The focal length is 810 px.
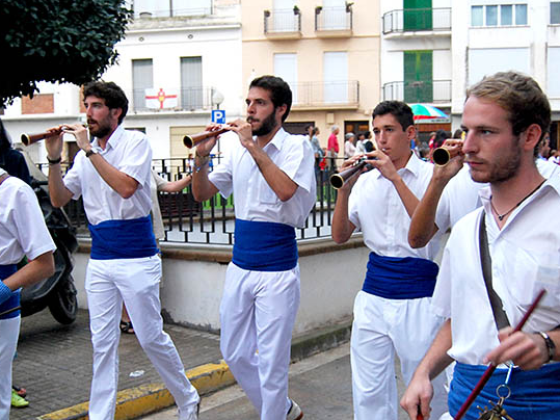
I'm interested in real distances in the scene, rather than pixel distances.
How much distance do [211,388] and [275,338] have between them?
2.05 m

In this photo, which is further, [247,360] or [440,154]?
[247,360]

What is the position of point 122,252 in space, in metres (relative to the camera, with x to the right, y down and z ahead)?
(-1.03, 0.27, 5.24)

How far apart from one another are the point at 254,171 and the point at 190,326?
3661 mm

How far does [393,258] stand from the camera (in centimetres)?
408

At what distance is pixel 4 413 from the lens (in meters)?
3.71

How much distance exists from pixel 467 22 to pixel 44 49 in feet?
100.0

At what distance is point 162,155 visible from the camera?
127 feet

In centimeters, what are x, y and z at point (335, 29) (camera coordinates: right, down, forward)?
(255, -834, 3799)

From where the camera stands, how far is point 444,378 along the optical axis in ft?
14.9

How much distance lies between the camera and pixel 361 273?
8897mm

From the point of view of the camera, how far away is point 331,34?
38.0 m

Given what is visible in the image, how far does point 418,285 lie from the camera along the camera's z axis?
402cm

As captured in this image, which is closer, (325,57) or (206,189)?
(206,189)

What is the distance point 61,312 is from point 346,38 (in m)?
31.9

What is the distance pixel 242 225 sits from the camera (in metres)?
4.85

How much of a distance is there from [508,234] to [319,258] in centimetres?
594

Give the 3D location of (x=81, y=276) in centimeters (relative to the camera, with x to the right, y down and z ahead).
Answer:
(-228, 76, 928)

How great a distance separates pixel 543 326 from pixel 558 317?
5cm

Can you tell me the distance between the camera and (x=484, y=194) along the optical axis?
8.57 feet

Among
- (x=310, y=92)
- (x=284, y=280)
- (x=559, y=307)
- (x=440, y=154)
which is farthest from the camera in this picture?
(x=310, y=92)

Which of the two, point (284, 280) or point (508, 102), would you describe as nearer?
point (508, 102)

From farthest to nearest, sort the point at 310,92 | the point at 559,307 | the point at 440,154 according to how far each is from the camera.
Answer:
the point at 310,92 → the point at 440,154 → the point at 559,307
